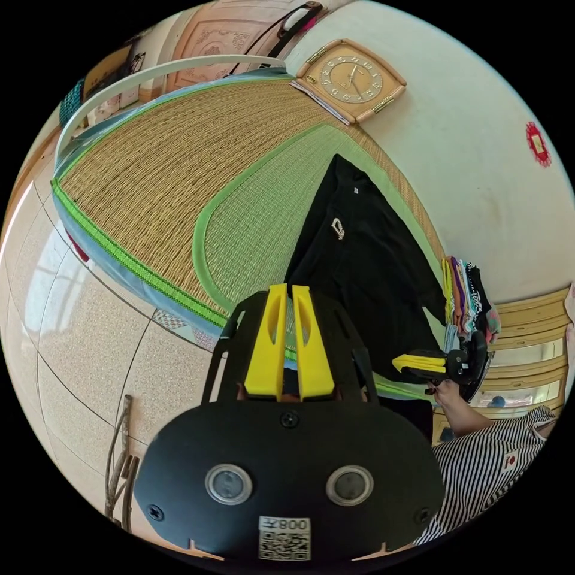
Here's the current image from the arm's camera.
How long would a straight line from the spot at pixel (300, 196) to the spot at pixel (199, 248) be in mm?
~246 mm
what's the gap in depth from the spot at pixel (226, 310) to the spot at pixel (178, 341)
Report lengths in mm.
~506 mm
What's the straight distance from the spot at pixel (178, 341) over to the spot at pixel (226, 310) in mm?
~734 mm
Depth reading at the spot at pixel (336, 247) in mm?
~349 mm
